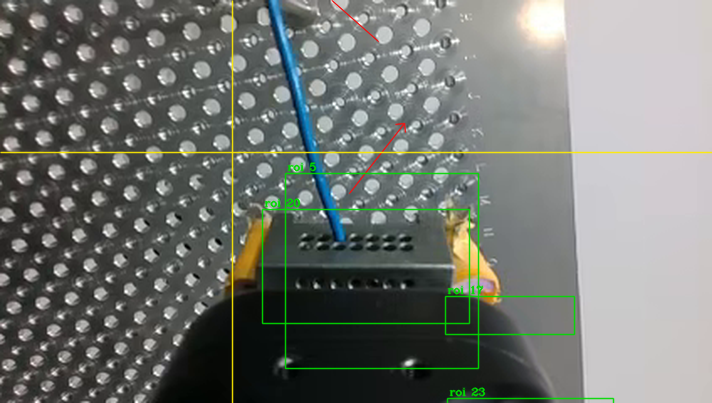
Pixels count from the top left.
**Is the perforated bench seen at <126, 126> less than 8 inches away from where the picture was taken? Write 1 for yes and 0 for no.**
0

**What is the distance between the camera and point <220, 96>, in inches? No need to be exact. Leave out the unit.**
11

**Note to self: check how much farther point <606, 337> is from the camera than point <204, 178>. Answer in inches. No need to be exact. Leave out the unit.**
3

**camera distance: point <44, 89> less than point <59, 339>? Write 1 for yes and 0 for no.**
1

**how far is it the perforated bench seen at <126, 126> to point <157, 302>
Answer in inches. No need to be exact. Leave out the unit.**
4

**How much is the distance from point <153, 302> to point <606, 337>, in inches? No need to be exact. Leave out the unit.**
12

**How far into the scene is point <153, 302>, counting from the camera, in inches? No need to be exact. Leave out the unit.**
13

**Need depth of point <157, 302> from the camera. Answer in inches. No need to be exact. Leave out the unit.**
13

